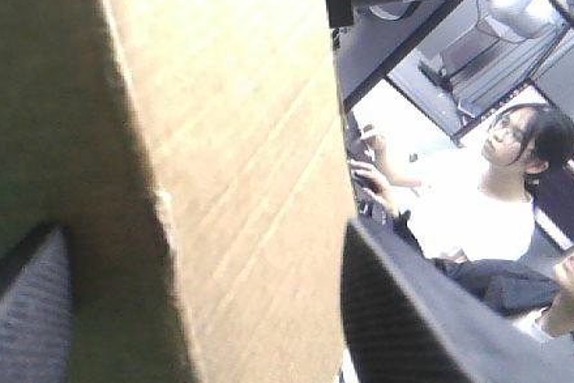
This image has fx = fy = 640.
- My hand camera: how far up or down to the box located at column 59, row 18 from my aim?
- up: 0.05 m
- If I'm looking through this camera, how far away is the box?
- roughly 0.10 m
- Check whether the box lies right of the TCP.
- no
